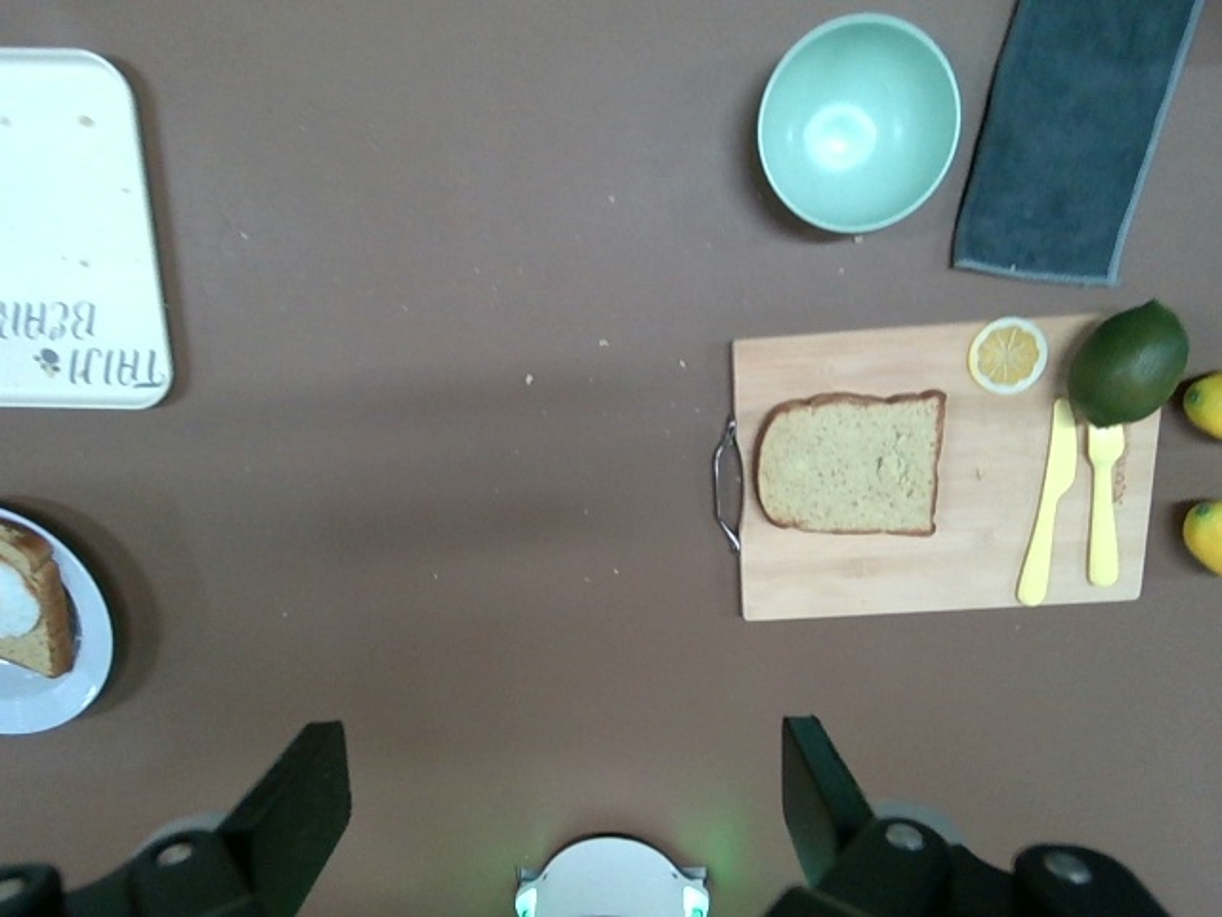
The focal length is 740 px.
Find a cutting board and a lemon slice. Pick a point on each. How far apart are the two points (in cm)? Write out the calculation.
Cutting board: at (799, 574), depth ≈ 61.2 cm
Lemon slice: at (1007, 358), depth ≈ 55.8 cm
Difference in the image plane ≈ 22.5 cm
Depth difference = 61.2 - 55.8 = 5.4 cm
Total distance = sqrt(difference in the image plane^2 + depth difference^2) = sqrt(22.5^2 + 5.4^2) = 23.1 cm
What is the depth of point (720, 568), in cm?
62.7
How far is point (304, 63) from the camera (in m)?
0.539
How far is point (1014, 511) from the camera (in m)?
0.591
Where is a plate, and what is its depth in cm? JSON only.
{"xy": [35, 702], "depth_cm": 65.7}
